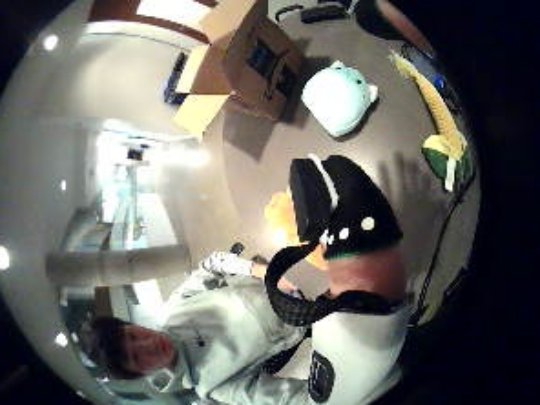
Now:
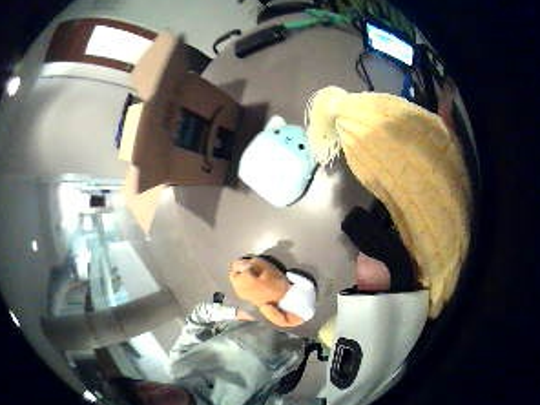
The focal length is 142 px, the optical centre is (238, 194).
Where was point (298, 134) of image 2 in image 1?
[356, 73]
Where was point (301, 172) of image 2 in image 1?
[360, 101]
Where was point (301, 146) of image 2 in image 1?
[359, 82]
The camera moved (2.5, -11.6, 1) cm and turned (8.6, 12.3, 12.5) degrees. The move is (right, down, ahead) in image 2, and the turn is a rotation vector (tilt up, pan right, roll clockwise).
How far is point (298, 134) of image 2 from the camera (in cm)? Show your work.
Same point in image 1: (356, 73)
Lens distortion: too large to triangulate
Estimated depth ≈ 19.0 cm
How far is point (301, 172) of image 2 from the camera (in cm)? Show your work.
Same point in image 1: (360, 101)
Lens distortion: too large to triangulate
Estimated depth ≈ 18.8 cm
